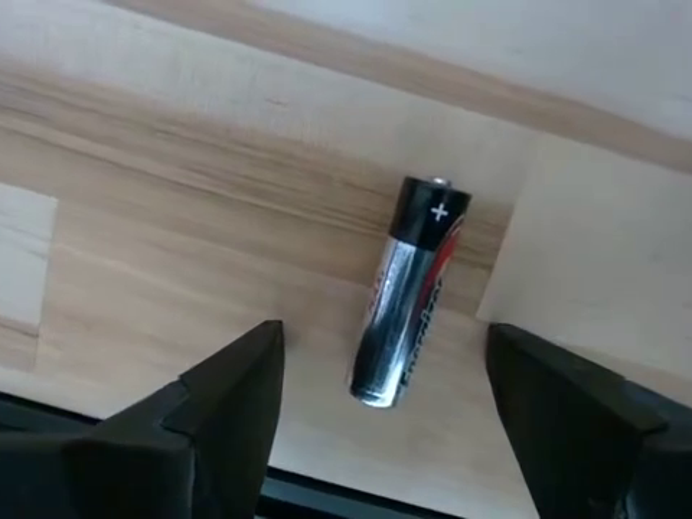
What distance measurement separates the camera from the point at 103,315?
0.373 feet

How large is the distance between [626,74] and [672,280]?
0.156 ft

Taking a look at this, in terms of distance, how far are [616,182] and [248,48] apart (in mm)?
85

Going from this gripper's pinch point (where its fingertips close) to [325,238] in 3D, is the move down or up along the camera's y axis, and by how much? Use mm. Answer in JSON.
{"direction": "up", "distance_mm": 24}

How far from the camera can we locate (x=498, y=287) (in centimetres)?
10.9

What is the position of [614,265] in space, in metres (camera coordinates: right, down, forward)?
(0.061, 0.001, 0.107)

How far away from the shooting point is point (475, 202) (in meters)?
0.10

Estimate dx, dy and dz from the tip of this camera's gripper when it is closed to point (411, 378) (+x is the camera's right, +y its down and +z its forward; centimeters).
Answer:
(0.7, 1.0, 0.6)

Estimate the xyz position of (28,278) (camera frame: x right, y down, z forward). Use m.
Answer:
(-0.078, 0.005, 0.112)

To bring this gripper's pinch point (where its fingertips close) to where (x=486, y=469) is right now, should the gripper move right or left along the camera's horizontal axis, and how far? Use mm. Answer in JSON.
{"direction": "right", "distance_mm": 27}

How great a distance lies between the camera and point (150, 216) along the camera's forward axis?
0.354 ft

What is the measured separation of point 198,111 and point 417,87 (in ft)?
0.16

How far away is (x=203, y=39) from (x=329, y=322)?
0.224 feet

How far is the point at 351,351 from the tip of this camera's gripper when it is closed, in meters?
0.01

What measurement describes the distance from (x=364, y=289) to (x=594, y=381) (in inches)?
2.04

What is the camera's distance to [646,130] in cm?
10.0

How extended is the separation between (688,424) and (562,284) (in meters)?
0.05

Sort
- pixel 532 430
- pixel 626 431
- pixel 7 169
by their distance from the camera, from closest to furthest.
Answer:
pixel 626 431, pixel 532 430, pixel 7 169

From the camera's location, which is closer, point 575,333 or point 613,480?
point 613,480

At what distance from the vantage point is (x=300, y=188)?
0.10 meters

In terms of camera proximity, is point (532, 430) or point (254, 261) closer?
point (532, 430)

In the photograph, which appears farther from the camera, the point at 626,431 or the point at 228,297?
the point at 228,297

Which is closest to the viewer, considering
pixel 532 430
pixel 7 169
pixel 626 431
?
pixel 626 431

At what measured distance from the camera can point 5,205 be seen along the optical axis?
10.8 centimetres

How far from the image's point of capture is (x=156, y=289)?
112mm

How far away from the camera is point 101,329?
115mm

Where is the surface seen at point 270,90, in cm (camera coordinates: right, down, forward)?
(-1.6, -3.6, 10.1)
